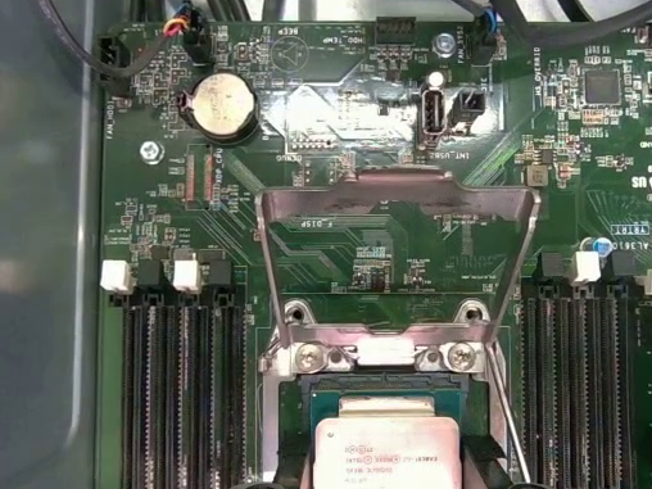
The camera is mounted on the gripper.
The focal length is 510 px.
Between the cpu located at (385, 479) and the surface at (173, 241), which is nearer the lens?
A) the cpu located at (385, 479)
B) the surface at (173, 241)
A) the cpu located at (385, 479)
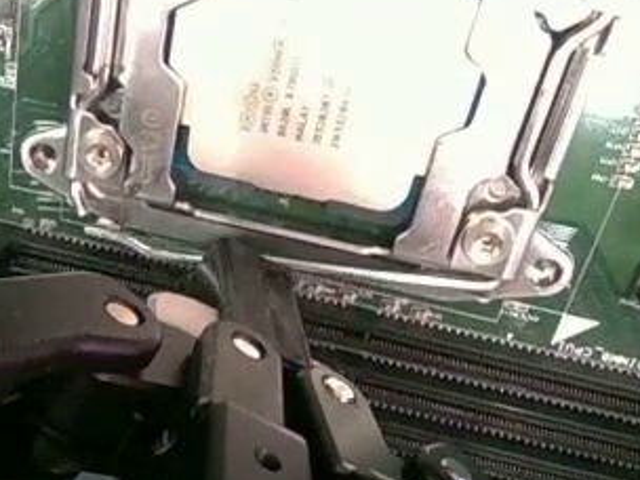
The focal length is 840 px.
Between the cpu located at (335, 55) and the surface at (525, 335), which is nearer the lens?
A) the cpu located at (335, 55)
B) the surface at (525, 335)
A) the cpu located at (335, 55)
